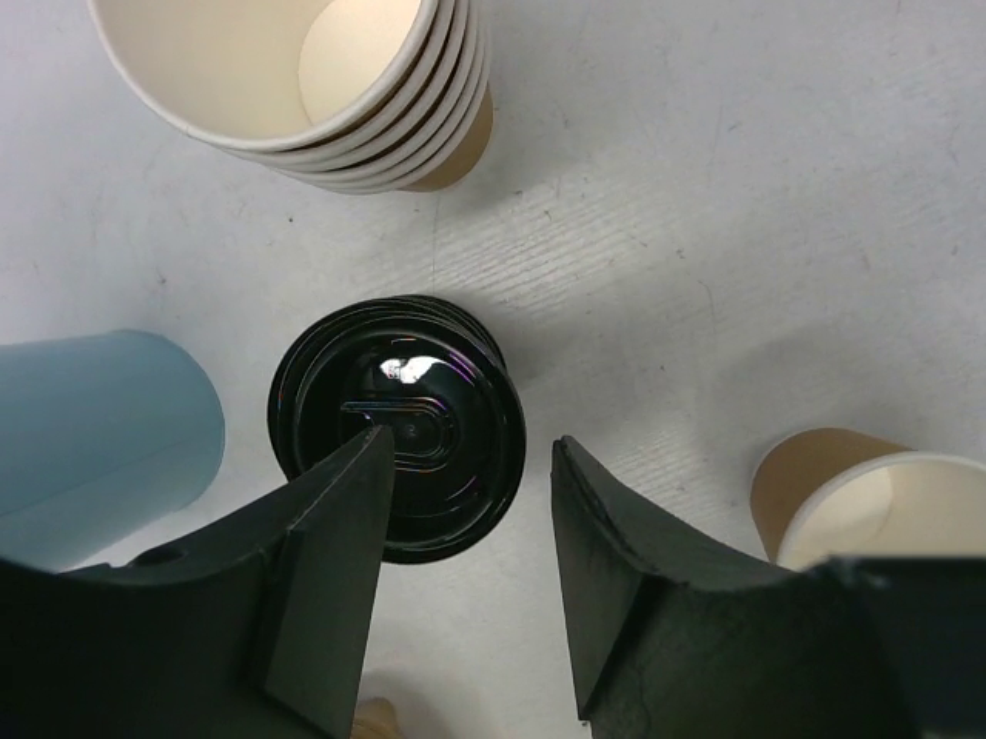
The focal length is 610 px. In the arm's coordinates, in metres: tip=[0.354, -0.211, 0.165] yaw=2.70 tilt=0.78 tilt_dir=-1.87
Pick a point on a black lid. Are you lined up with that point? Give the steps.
Black lid: pixel (409, 362)
Where the gripper would land if lowered straight down: (504, 404)
Error right in the image ≈ -0.035 m
Error up in the image ≈ 0.013 m
Image right, in the arm's axes = (cos(yaw), sin(yaw)) = (cos(2.70), sin(2.70)) = (-0.904, 0.427)
Image up, in the arm's axes = (-sin(yaw), cos(yaw)) = (-0.427, -0.904)
Move = error right · image right + error up · image up = -0.035 · (-0.904, 0.427) + 0.013 · (-0.427, -0.904) = (0.026, -0.027) m
Goal = tip + move = (0.354, -0.211) + (0.026, -0.027) = (0.380, -0.238) m
Distance to move = √(0.026² + (-0.027)²) = 0.037 m
Lined up (within 0.02 m)? 0.037 ≥ 0.02, so no
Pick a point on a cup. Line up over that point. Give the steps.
Cup: pixel (898, 485)
Where the gripper would land if lowered straight down: (504, 404)
Error right in the image ≈ 0.173 m
Error up in the image ≈ -0.048 m
Image right, in the arm's axes = (cos(yaw), sin(yaw)) = (cos(2.70), sin(2.70)) = (-0.904, 0.427)
Image up, in the arm's axes = (-sin(yaw), cos(yaw)) = (-0.427, -0.904)
Move = error right · image right + error up · image up = 0.173 · (-0.904, 0.427) + (-0.048) · (-0.427, -0.904) = (-0.136, 0.117) m
Goal = tip + move = (0.354, -0.211) + (-0.136, 0.117) = (0.218, -0.094) m
Distance to move = √((-0.136)² + 0.117²) = 0.179 m
Lined up to begin with (within 0.02 m)? 0.179 ≥ 0.02, so no
